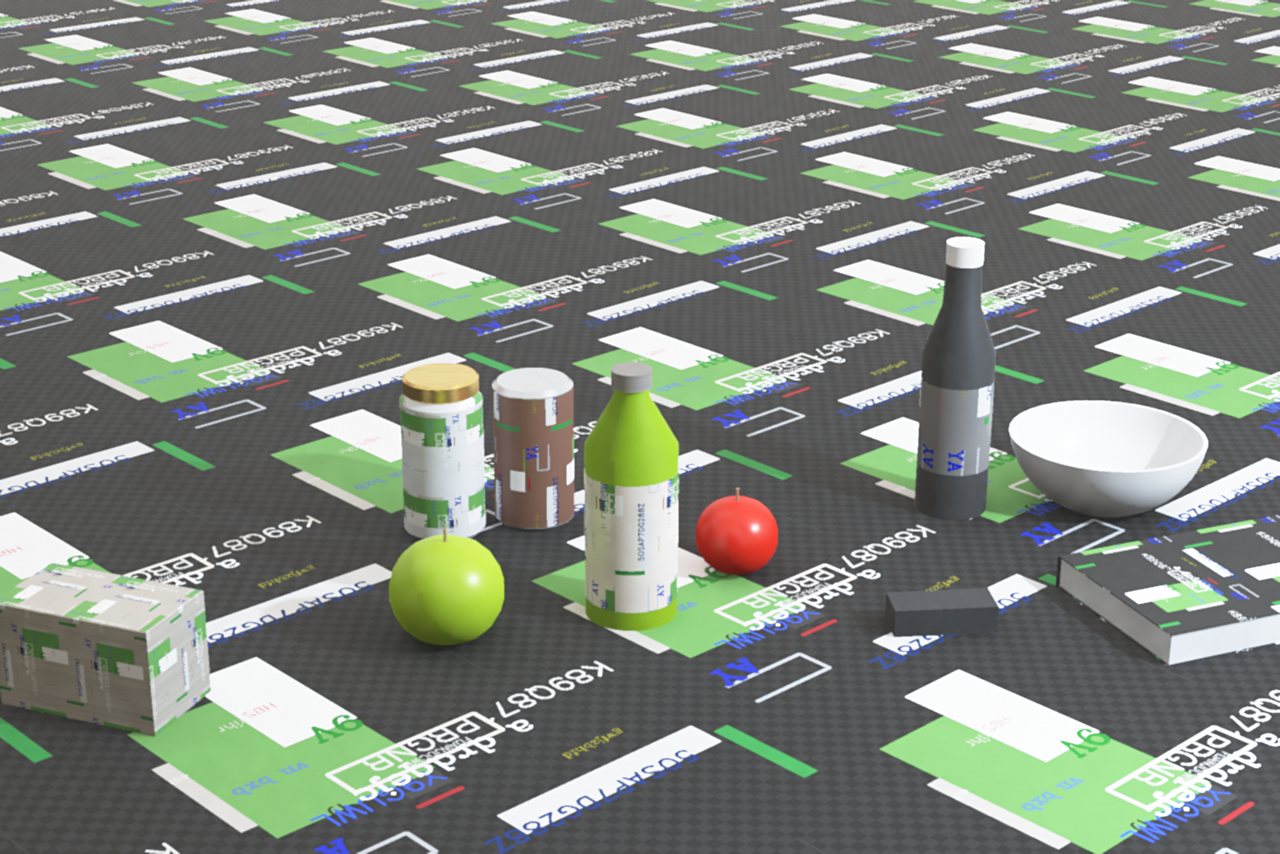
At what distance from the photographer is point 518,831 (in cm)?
136.5

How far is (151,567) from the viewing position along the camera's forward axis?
172.8 centimetres

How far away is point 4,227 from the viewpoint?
8.622 feet

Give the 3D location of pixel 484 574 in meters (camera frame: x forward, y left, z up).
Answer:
(1.575, 0.112, -0.106)

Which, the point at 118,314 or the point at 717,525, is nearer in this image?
the point at 717,525

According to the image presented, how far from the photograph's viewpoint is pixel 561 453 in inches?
69.92

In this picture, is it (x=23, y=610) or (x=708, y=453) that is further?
(x=708, y=453)

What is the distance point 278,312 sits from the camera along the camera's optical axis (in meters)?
2.327

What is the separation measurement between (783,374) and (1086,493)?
443 mm

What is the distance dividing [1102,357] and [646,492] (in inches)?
30.55

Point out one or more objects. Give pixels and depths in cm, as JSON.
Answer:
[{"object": "bottle", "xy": [631, 509], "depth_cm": 159.0}, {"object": "box", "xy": [103, 648], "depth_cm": 146.5}]

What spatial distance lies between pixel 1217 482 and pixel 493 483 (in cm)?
62.7

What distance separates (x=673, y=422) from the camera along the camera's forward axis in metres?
2.028

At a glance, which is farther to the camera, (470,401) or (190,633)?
(470,401)

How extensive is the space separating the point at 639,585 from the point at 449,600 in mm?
145

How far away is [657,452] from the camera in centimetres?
158.3

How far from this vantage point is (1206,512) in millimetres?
1836

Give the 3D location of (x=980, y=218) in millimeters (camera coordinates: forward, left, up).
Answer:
(2678, -417, 255)
